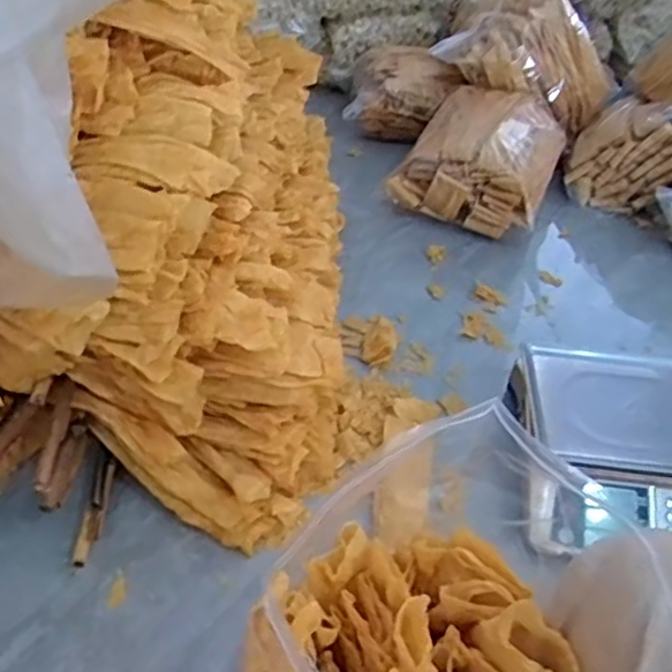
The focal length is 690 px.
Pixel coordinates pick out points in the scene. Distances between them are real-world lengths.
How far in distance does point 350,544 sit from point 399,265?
93.0 cm

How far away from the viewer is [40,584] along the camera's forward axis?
876mm

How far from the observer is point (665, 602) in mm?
406

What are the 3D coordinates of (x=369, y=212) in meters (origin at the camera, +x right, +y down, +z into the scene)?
(0.081, -0.299, 1.656)

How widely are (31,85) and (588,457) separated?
0.797 m

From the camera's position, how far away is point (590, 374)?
1.058 meters

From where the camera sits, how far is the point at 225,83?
0.958 metres

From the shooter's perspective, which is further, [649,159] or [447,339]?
[649,159]

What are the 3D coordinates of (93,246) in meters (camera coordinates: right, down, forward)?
(-0.211, -0.079, 0.600)

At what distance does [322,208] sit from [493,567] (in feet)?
2.471

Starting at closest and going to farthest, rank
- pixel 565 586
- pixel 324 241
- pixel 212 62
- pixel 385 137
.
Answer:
pixel 565 586
pixel 212 62
pixel 324 241
pixel 385 137

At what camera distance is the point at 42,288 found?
642 millimetres

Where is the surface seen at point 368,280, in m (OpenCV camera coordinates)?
(0.067, -0.116, 1.432)

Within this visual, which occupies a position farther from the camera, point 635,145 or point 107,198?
point 635,145

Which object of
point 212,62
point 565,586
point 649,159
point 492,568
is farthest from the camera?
point 649,159

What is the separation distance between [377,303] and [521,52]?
74.9cm

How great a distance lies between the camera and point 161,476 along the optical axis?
0.914 m

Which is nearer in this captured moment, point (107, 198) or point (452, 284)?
point (107, 198)

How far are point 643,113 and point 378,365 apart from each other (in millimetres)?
882

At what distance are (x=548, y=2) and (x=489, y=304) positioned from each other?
84.0 centimetres

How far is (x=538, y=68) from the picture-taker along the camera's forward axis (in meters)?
1.642

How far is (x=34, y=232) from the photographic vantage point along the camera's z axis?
57.7 cm

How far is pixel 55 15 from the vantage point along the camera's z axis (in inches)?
22.24
